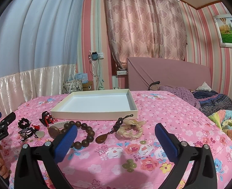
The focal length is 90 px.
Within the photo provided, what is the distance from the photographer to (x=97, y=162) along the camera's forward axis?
0.15 meters

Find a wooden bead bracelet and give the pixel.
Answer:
(85, 130)

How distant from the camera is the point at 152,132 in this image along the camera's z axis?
0.23m

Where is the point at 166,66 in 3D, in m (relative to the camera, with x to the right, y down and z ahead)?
(0.791, -0.430, 1.268)

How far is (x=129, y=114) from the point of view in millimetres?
291

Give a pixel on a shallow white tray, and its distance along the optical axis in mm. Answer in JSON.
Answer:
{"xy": [94, 114], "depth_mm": 291}

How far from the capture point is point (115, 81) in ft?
4.63

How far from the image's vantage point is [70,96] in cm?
48.4

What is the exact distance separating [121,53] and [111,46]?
0.562 ft

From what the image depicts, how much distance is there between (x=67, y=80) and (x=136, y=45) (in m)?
1.08

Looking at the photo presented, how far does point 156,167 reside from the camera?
0.12 meters

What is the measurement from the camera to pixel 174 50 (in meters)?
1.23

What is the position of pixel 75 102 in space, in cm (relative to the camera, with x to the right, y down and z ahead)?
(-20.5, 4.0, 44.9)

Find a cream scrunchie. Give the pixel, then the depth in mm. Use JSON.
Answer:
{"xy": [131, 130], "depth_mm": 245}

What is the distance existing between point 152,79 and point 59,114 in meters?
1.26

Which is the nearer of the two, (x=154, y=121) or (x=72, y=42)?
(x=154, y=121)

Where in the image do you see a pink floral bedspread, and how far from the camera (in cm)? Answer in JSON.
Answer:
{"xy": [169, 112], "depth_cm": 30.7}

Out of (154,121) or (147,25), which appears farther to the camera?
(147,25)

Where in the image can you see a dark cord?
[102,138]

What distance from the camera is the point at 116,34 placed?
1.15 metres

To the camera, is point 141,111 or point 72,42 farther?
point 72,42

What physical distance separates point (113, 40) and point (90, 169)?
4.423 feet
